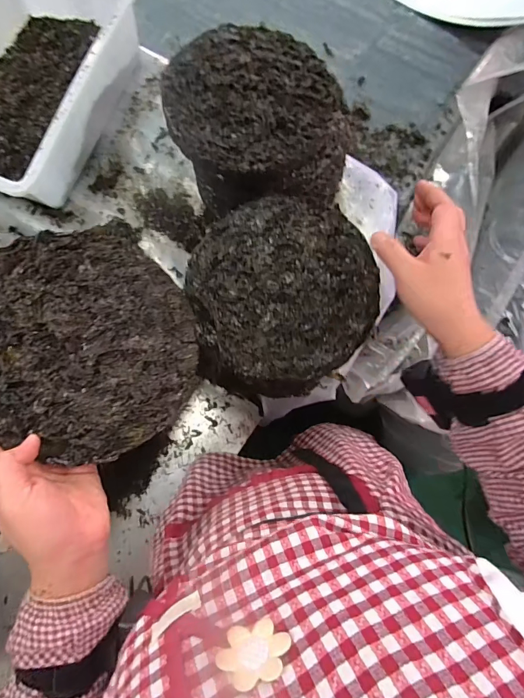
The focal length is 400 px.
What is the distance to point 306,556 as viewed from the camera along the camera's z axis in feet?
0.946

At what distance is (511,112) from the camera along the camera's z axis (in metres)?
0.817

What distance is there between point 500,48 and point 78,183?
73.6cm

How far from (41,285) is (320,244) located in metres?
0.278

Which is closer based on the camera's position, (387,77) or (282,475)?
(282,475)

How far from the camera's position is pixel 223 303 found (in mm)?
427

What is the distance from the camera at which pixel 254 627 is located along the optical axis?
0.245m

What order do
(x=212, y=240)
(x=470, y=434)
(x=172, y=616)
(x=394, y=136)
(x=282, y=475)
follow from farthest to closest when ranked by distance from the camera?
(x=394, y=136), (x=282, y=475), (x=212, y=240), (x=470, y=434), (x=172, y=616)

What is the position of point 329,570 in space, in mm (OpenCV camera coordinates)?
(42, 145, 272)

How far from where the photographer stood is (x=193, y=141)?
44.8 cm

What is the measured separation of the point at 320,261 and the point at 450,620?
0.319 m

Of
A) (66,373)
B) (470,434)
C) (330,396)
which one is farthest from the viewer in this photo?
(330,396)

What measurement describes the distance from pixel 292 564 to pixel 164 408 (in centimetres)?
15.6

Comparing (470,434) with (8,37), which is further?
(8,37)

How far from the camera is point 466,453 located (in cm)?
39.7

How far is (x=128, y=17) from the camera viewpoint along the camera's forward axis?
0.577 meters

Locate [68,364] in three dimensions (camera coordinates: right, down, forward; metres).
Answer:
(-0.165, 0.012, 0.328)

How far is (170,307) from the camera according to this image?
36.6 cm

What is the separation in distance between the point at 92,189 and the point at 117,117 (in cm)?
12.6

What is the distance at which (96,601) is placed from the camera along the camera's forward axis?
0.301m

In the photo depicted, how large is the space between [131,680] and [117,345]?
9.10 inches

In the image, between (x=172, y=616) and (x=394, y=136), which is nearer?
(x=172, y=616)

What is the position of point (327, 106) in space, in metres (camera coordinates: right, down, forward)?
(0.073, -0.282, 0.468)
